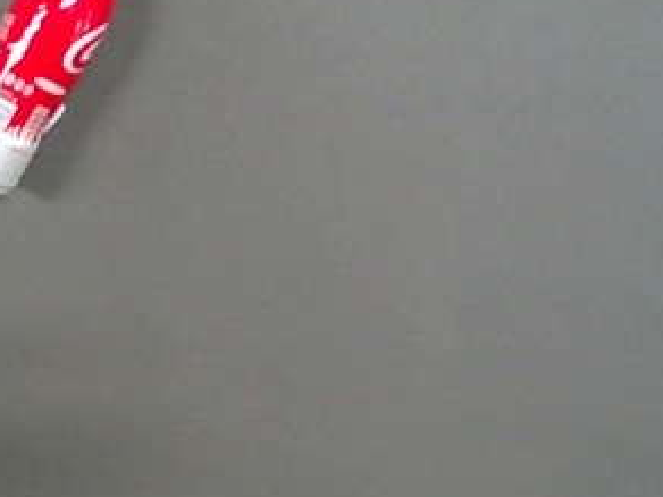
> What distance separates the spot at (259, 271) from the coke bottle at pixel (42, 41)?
Approx. 0.189 m.
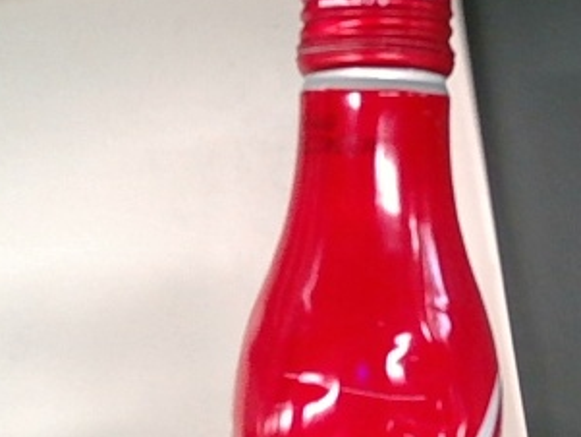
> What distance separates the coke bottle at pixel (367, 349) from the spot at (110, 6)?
Approx. 0.204 m.
